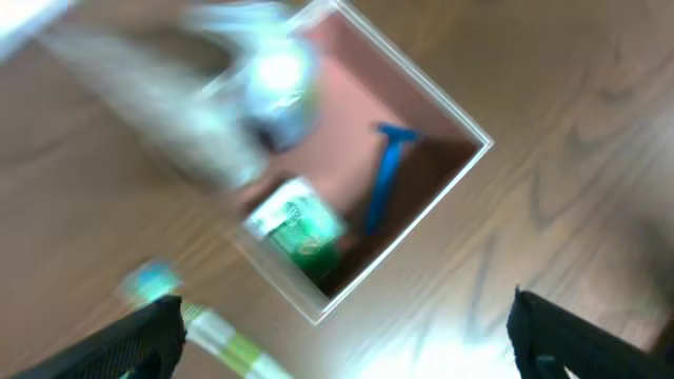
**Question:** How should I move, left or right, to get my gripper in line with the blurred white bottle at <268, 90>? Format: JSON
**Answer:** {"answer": "left"}

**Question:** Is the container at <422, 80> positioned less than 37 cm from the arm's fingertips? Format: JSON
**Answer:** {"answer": true}

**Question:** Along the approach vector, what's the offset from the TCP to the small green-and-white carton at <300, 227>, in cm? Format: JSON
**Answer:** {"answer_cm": 19.9}

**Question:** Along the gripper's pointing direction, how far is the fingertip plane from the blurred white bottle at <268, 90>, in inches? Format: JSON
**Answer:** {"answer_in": 7.3}

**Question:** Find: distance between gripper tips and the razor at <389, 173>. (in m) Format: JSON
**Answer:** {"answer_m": 0.272}

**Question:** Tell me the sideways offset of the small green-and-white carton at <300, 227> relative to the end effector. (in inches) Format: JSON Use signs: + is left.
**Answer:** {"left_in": 1.4}

